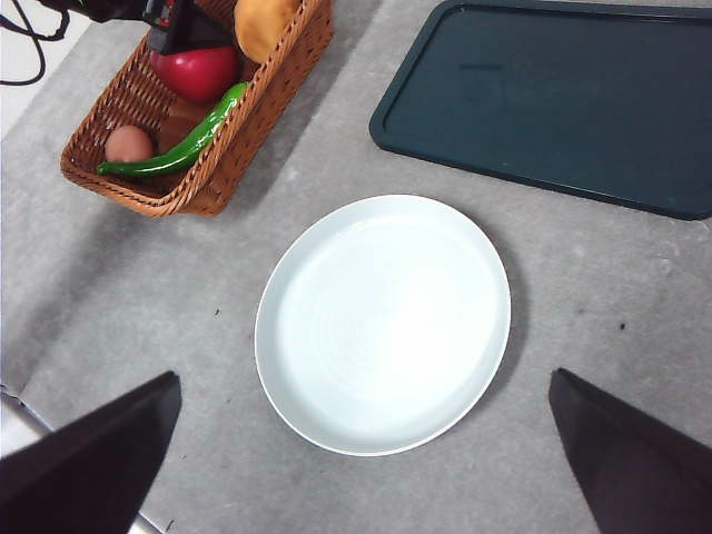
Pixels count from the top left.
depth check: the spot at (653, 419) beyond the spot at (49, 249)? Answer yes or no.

no

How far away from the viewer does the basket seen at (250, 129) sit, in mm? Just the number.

446

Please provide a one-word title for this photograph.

Tabletop

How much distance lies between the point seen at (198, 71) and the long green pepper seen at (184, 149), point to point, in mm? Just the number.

82

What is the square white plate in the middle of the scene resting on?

The white plate is round rather than square, and it rests on a grey surface.

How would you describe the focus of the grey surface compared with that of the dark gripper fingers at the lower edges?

Surface sharp, fingers blurred

